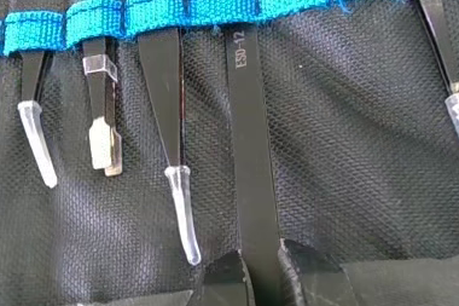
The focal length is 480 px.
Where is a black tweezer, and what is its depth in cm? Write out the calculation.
Location: (33, 61)
Opposite edges: (30, 52), (39, 169)
Span in the image = √((39 − 30)² + (169 − 52)²) = 117 px
Real span ≈ 3.4 cm
Distance = focal length × real span ÷ span in the image = 480 × 3.4 ÷ 117 = 13.9 cm
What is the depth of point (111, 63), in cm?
12.9
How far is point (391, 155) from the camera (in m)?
0.12
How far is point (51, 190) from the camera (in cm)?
12.7
